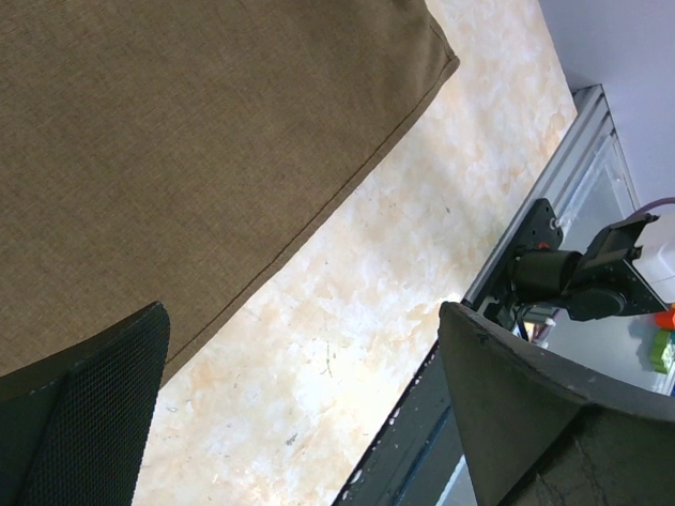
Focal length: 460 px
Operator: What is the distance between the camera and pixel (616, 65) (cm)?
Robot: 63.0 cm.
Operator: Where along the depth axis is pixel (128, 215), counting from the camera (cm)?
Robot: Somewhere near 27.4 cm.
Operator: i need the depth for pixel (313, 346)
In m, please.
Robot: 0.371 m from the camera.
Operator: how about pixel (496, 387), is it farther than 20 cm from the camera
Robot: nope
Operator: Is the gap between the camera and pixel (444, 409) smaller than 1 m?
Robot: yep
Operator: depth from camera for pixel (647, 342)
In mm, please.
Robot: Approximately 800 mm.
